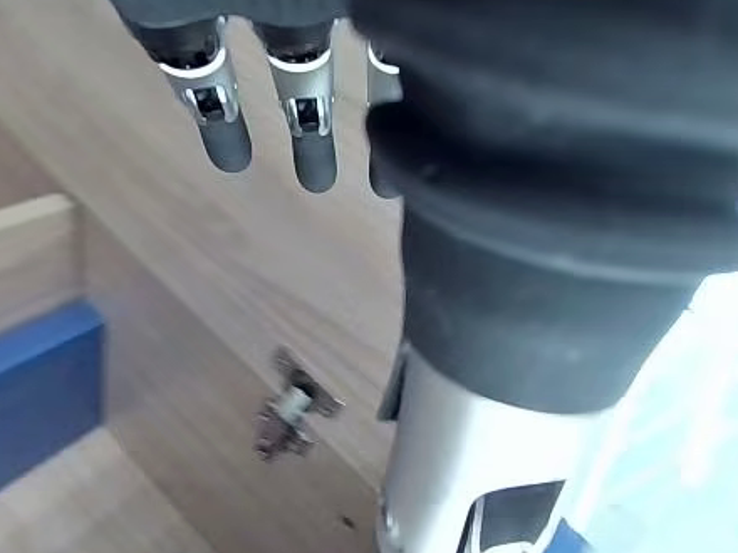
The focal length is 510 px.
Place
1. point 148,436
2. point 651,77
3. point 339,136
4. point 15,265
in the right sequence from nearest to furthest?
point 651,77 → point 339,136 → point 15,265 → point 148,436

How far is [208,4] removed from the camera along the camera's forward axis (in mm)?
65

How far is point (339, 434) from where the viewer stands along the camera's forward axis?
342 millimetres

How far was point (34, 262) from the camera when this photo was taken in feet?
1.41

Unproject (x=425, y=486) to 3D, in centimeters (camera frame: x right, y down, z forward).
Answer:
(0.8, 2.8, 6.8)

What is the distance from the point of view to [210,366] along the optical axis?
1.320ft

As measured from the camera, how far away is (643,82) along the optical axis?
41 mm

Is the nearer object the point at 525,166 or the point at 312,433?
the point at 525,166

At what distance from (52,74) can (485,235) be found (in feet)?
1.44

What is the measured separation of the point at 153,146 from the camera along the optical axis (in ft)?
1.15

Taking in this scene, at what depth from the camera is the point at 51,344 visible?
0.46 meters

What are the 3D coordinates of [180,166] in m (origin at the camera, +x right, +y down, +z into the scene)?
(-0.127, -0.074, 0.343)

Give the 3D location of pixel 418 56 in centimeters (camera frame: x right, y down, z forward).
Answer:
(0.5, -2.0, 4.7)

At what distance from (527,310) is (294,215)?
10.25 inches

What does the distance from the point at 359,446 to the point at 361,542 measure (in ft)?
0.28

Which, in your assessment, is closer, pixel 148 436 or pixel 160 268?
pixel 160 268

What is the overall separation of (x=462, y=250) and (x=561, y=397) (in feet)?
0.07

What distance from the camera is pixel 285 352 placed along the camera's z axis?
1.133 feet

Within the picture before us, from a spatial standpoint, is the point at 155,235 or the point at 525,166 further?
the point at 155,235

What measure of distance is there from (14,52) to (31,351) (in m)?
0.25

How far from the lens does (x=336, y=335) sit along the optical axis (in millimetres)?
316

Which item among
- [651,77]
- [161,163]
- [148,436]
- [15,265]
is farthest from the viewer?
[148,436]

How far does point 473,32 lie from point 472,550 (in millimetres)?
65
